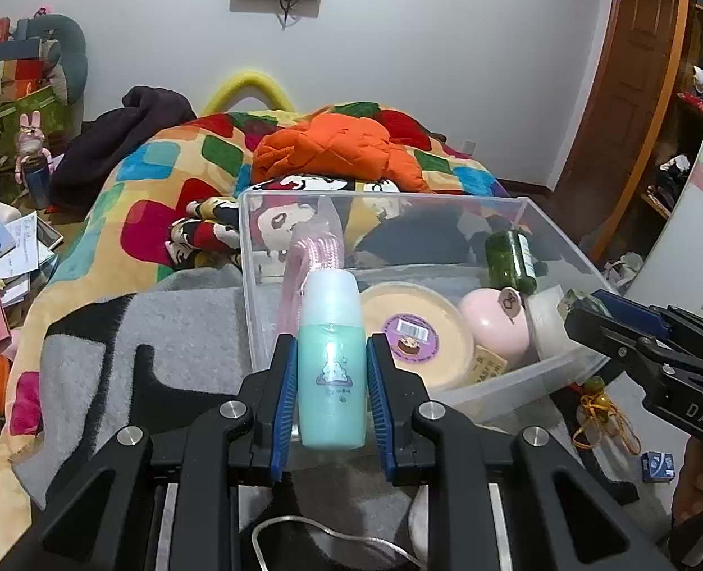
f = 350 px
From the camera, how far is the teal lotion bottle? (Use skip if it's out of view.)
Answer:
108 millimetres
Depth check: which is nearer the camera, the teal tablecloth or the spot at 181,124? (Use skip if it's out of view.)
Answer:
skip
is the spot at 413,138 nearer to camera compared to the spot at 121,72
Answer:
yes
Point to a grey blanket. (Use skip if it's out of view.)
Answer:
188,328
